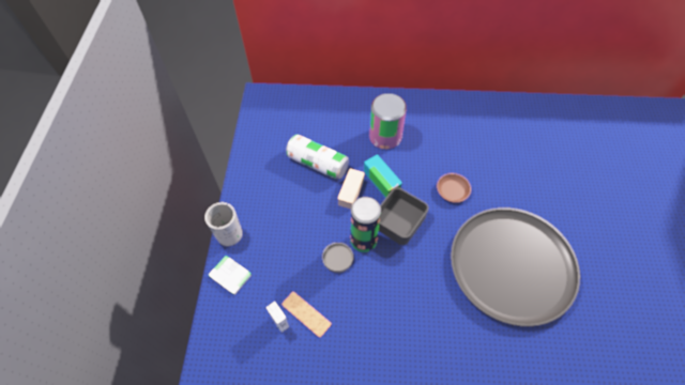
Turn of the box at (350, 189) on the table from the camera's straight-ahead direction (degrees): 20°
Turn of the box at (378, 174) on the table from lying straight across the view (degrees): 56°
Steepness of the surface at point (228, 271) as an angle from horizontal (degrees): 0°
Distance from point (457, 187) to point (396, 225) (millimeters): 164 millimeters
